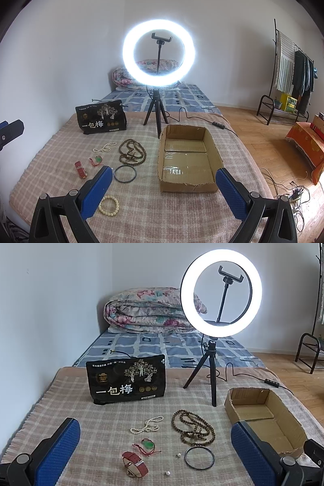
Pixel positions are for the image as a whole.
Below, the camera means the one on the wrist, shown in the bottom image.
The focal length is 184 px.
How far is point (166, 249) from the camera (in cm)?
148.6
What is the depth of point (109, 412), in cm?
52.3
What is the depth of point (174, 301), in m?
1.228
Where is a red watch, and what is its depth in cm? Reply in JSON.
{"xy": [135, 464], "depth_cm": 31.5}
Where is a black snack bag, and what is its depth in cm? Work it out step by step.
Position in the image: (127, 382)
Opposite edges: (88, 384), (165, 376)
Apparent size = sqrt((165 - 88)^2 + (384 - 376)^2) = 77 px
Real size: about 24.0 cm
Depth = focal length * real size / apparent size = 184 * 24.0 / 77 = 57.4 cm
